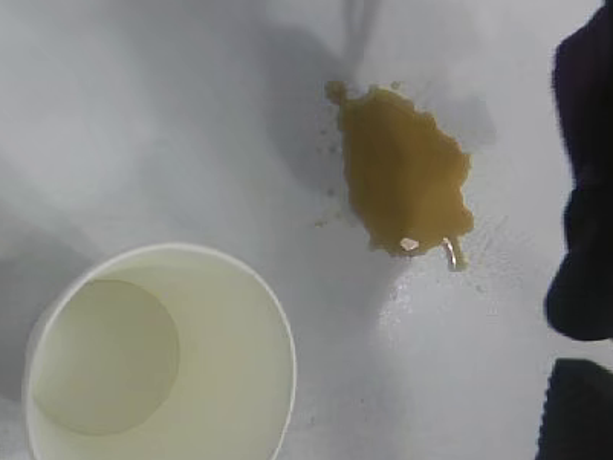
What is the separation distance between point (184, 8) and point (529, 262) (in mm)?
168

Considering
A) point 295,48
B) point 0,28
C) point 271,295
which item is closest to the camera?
point 271,295

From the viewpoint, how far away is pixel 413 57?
0.306 m

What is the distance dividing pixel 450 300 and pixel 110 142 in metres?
0.142

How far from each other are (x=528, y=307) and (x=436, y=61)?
0.105 m

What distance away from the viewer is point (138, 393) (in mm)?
253

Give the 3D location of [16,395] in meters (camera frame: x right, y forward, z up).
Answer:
(-0.088, 0.237, -0.050)

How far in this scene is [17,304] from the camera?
0.781 ft

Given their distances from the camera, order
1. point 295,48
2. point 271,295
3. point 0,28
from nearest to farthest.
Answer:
1. point 271,295
2. point 0,28
3. point 295,48

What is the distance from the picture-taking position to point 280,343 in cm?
20.8

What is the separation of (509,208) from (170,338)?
5.83 inches

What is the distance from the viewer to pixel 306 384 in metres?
0.281

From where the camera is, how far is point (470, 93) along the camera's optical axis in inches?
12.38

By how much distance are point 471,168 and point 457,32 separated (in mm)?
54

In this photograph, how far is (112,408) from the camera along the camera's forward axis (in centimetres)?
24.9

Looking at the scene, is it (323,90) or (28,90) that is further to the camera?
(323,90)

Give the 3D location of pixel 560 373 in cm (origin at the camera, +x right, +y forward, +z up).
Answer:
(3.7, 11.9, -2.1)

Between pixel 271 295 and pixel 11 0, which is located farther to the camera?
pixel 11 0

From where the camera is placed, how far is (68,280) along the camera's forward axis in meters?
0.245

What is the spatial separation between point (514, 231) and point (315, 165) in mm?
90

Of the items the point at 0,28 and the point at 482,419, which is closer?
the point at 0,28

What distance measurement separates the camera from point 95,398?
247 mm

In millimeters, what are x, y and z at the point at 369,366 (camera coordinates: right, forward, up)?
(23, 293, -50)
